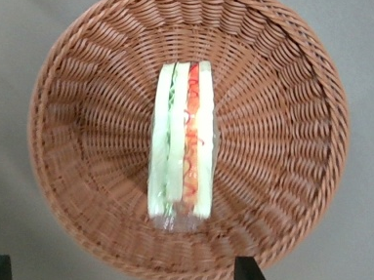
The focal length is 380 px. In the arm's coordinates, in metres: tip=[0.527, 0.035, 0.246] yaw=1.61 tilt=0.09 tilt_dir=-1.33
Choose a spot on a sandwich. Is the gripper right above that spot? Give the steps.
Sandwich: pixel (181, 145)
Where the gripper would land: (152, 173)
Error right in the picture ~ 0.022 m
Error up in the picture ~ 0.021 m
Picture right, in the arm's axes = (cos(yaw), sin(yaw)) = (cos(1.61), sin(1.61)) = (-0.039, 0.999)
Picture up, in the arm's axes = (-sin(yaw), cos(yaw)) = (-0.999, -0.039)
Move = error right * picture right + error up * picture up = 0.022 * (-0.039, 0.999) + 0.021 * (-0.999, -0.039) = (-0.022, 0.021) m
New position = tip + move = (0.527, 0.035) + (-0.022, 0.021) = (0.505, 0.056) m
Distance to move = sqrt((-0.022)**2 + 0.021**2) = 0.030 m
Lined up (within 0.02 m)? 0.030 >= 0.02, so no
